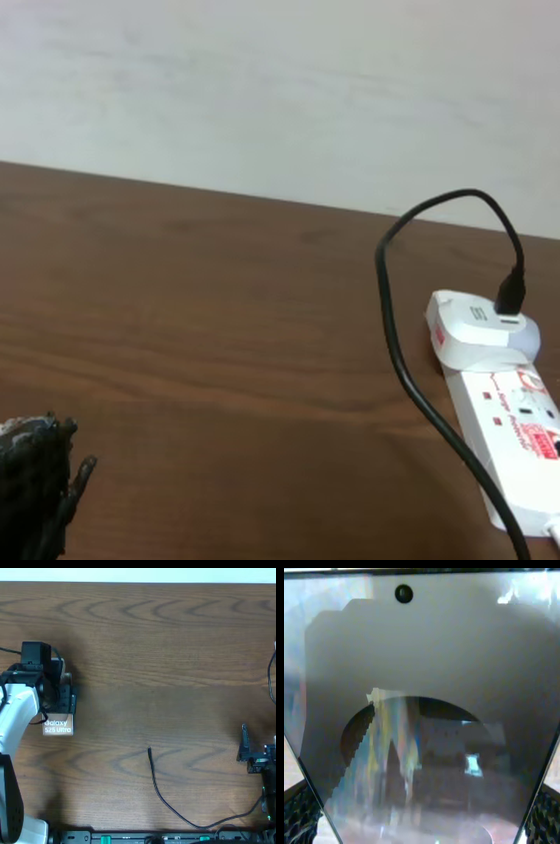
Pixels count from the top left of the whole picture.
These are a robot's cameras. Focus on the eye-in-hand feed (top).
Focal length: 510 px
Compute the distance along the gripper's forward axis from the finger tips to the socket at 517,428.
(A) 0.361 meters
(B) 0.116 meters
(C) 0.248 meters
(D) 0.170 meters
D
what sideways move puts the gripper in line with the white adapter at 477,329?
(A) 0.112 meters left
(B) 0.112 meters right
B
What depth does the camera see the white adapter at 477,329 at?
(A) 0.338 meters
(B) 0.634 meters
A
